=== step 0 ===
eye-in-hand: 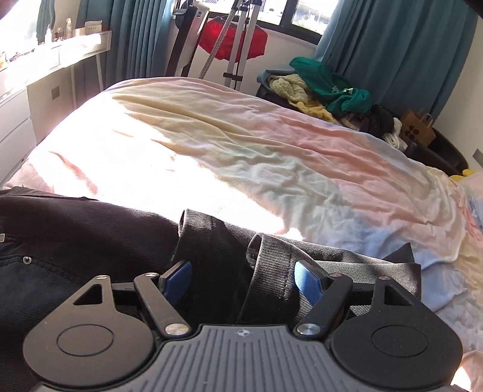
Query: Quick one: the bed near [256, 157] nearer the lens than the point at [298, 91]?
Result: Yes
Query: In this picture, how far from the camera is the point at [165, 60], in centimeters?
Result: 130.6
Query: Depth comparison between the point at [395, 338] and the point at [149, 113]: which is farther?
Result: point at [149, 113]
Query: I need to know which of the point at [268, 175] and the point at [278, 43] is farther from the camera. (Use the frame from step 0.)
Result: point at [278, 43]
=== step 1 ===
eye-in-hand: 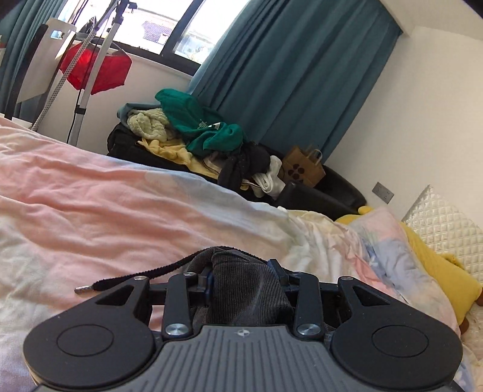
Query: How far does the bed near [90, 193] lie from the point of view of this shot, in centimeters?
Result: 27.2
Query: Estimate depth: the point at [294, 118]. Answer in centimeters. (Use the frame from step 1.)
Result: 155.5
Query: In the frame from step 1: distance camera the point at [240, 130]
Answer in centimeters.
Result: 111.4
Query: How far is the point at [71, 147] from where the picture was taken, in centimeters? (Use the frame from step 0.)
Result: 24.8
